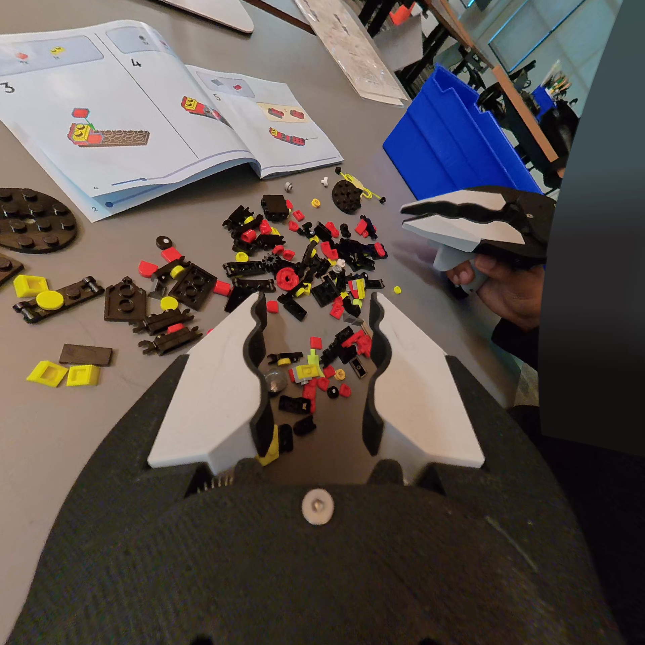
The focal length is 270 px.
Is the open instruction booklet at (157,115) more remote from the camera than the grey table at (87,436)?
A: No
B: Yes

B: Yes

the depth at the point at (185,403)?
A: 3.6 cm
B: 7.5 cm

B: 7.5 cm

Estimate how far the large round black plate at (35,220) lies from the blue bin at (454,139) in the physical scene.
A: 40.1 cm
B: 59.0 cm
C: 27.3 cm
D: 18.6 cm

A: 40.1 cm

closer to camera: the large round black plate at (35,220) or the blue bin at (454,139)?
A: the large round black plate
B: the blue bin

A: the large round black plate

Tell me the distance from the viewpoint to the point at (298,214).
A: 22.8 cm
B: 6.1 cm
C: 44.1 cm
D: 11.8 cm

A: 22.8 cm

Is the separation between the point at (11,452) and the camera under 4 cm?
A: No
B: Yes

A: No

From this vantage point, how far off is the point at (452,79)?
A: 56.8 cm
B: 36.0 cm

B: 36.0 cm

